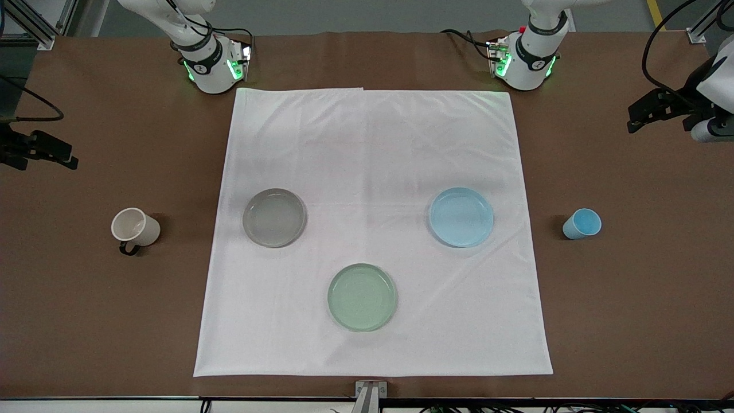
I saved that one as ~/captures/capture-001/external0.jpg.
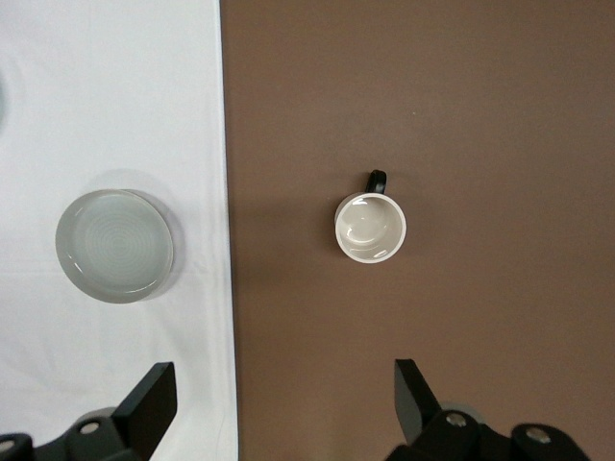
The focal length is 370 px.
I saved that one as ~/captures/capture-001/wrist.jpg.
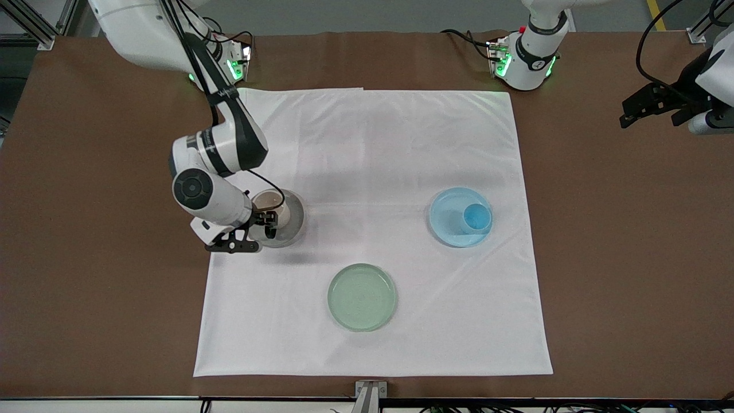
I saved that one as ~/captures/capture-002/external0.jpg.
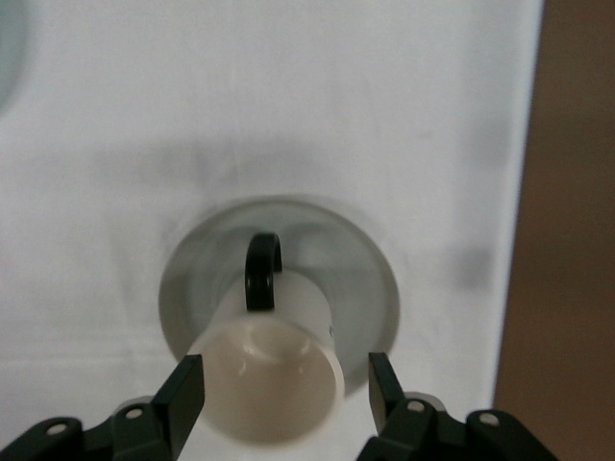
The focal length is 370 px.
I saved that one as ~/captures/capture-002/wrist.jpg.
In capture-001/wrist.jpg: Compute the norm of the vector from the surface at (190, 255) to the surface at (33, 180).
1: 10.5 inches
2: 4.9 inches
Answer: 1
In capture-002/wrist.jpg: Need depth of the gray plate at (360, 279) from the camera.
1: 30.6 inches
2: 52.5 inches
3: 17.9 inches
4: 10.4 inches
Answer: 4
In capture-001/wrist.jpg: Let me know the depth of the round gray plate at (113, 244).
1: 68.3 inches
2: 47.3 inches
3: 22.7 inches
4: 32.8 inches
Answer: 3
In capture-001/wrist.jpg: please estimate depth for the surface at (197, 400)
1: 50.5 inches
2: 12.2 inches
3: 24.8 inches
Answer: 3
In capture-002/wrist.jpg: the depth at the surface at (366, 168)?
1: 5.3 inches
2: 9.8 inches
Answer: 2
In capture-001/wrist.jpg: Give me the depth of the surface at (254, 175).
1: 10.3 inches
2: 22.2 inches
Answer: 2
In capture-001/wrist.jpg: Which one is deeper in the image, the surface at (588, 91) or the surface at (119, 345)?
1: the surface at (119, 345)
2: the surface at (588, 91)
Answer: 1
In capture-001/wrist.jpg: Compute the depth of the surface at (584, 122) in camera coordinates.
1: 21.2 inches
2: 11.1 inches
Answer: 1
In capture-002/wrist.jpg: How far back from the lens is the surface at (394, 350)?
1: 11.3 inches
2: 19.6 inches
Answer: 1
